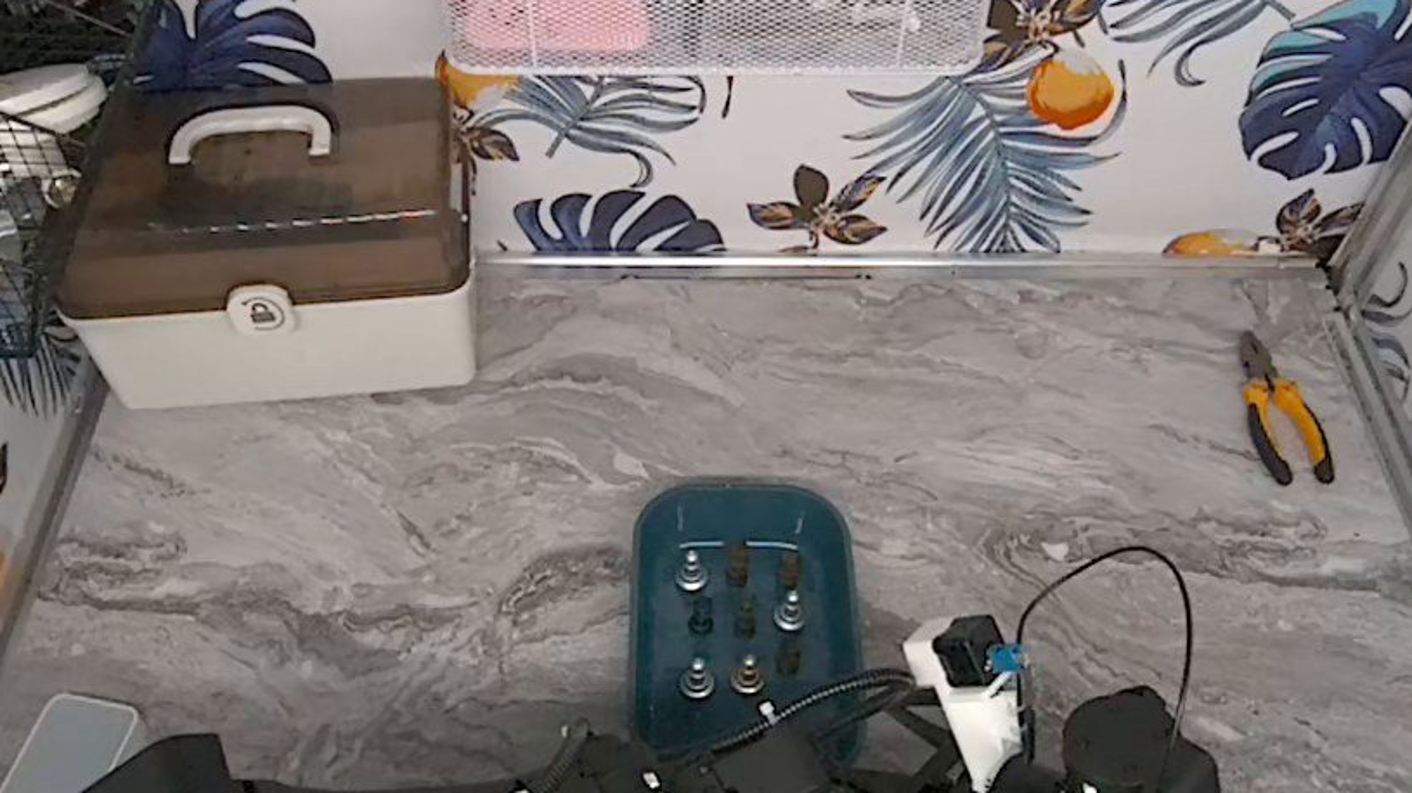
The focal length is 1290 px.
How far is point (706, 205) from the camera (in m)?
1.243
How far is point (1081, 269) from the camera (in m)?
1.276
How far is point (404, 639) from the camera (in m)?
0.990
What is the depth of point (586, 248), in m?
1.278
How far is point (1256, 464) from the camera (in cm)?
109.6
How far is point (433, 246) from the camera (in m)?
1.026
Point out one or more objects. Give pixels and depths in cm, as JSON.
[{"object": "orange black pliers", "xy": [1269, 397], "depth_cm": 113.2}, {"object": "white storage case brown lid", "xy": [257, 239], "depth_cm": 104.1}]
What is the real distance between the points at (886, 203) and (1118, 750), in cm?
69.3
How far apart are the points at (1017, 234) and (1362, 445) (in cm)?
36.3
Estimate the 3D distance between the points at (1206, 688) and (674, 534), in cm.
41.2
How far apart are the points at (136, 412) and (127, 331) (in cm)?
12.4
